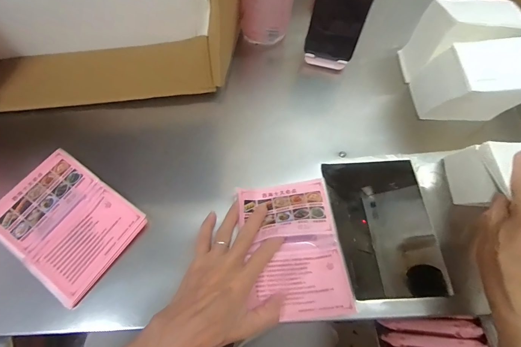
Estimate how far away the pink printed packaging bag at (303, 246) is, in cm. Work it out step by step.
Endpoints: (284, 184), (306, 320)
True span ≈ 16.9 cm
Span in pixels = √((306 − 284)² + (320 − 184)²) = 138 px
Focal length ≈ 290 px
Depth = focal length × true span / span in pixels = 290 × 16.9 / 138 = 35.5 cm
